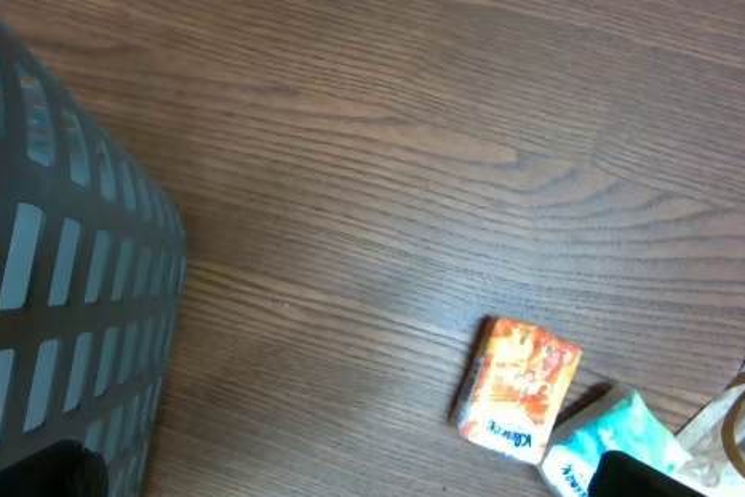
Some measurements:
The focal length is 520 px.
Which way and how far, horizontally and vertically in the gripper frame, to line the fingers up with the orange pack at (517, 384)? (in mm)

Right 103 millimetres, then down 112 millimetres

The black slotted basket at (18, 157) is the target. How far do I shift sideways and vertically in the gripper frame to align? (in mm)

Left 72 millimetres, then up 48 millimetres

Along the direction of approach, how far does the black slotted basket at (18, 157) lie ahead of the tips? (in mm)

46 millimetres

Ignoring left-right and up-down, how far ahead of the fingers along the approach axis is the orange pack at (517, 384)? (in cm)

17.9 centimetres

